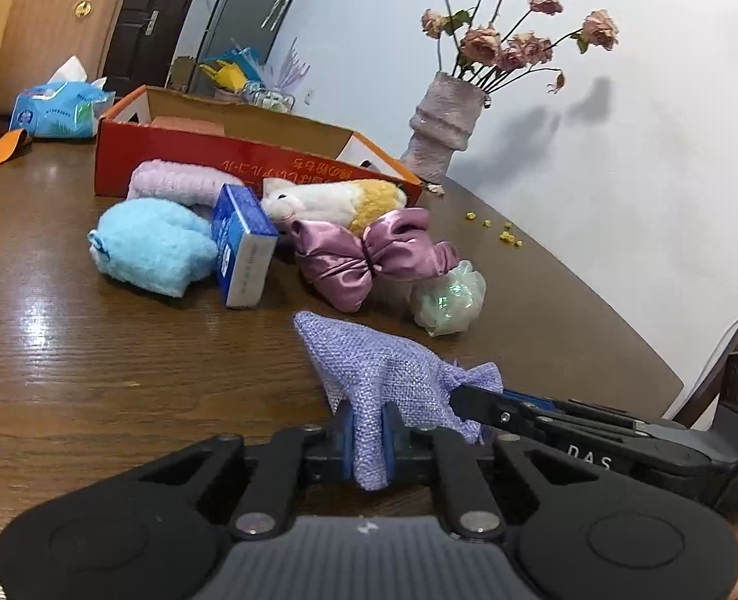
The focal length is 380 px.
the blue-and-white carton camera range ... 8.2 inches
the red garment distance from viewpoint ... Can't see any red garment
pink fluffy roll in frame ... Yes
